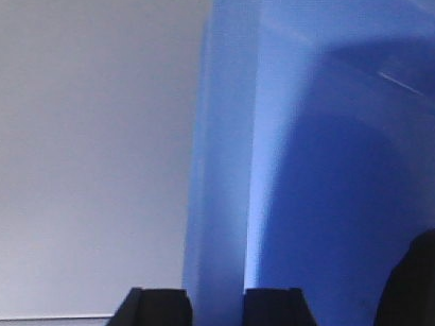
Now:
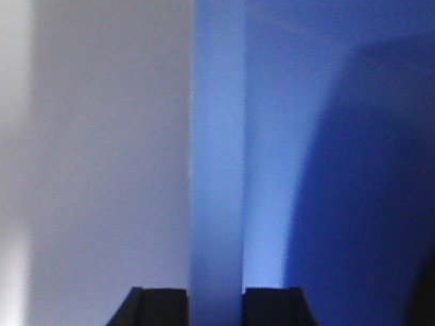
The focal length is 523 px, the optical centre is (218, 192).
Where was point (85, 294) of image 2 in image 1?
[62, 130]
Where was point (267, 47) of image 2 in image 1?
out of view
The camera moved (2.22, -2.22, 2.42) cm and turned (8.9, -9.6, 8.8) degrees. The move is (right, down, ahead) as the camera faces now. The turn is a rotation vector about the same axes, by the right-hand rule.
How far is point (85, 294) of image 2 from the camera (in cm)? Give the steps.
In image 1: (62, 130)
Lens distortion: small
With the camera's turn undone = (62, 130) rotated by (-8.9, 9.6, -8.8) degrees = (153, 229)
Shift in x = 153 - 85 = 68 px
Pixels from centre = 153 - 218 = -65 px
Depth = (focal length * move right - pixels from centre * move ahead) / shift = (523 * 2.22 - (-65) * 2.42) / 68 = (1161.06 - (-157.3)) / 68 = 1318.36 / 68 = 19.4 cm
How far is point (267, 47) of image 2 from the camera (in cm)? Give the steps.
In image 1: out of view, so can't triangulate
Depth by eye ~ 18.2 cm
